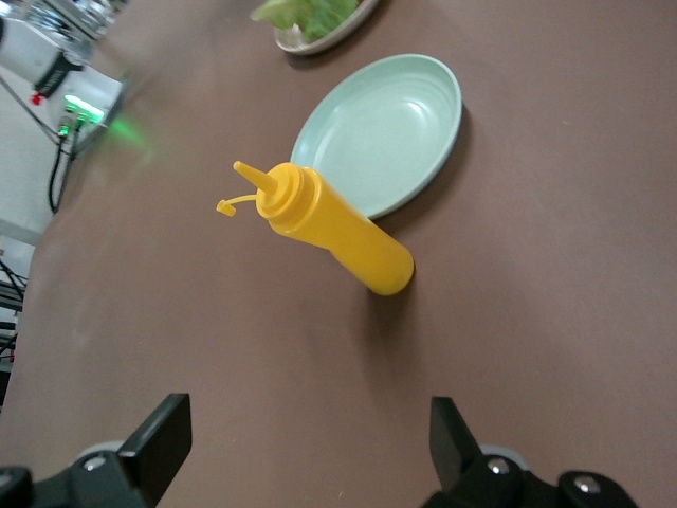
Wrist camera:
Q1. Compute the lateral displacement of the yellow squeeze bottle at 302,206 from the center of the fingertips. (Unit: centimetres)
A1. Left 1.1 cm.

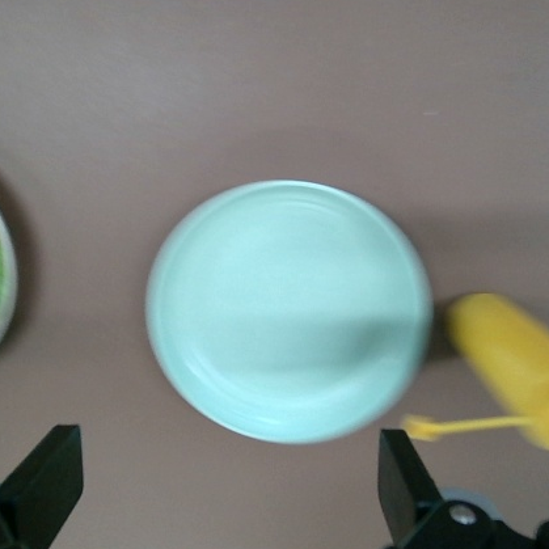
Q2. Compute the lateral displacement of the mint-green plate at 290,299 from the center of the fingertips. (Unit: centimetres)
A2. Right 2.9 cm.

